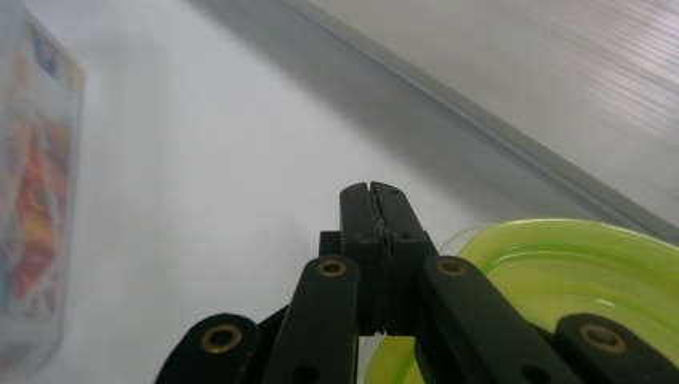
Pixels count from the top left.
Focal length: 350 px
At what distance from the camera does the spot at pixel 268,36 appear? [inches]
8.6in

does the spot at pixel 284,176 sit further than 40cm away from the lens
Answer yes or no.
No

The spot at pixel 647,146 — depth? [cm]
15.0cm

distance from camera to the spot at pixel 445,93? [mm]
176mm

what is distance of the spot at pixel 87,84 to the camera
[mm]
214mm

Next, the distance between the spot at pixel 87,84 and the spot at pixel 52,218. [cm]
9.3cm

